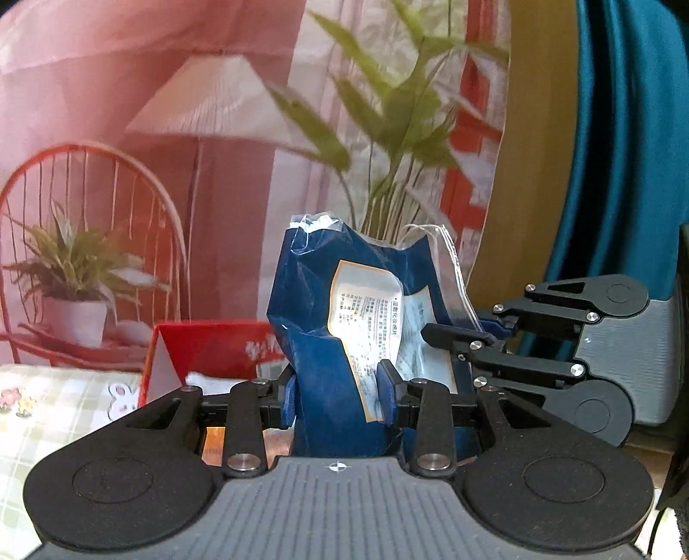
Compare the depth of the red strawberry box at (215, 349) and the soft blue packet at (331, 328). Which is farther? the red strawberry box
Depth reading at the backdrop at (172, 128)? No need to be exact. 34 centimeters
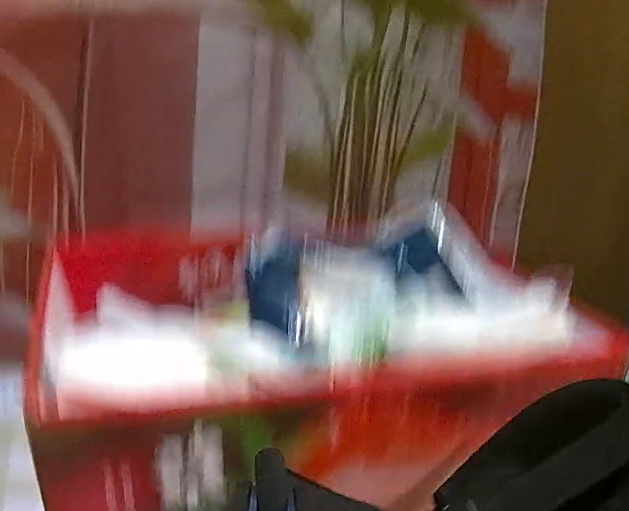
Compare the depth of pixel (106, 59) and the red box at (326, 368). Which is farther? pixel (106, 59)
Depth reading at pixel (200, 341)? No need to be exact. 24 centimeters
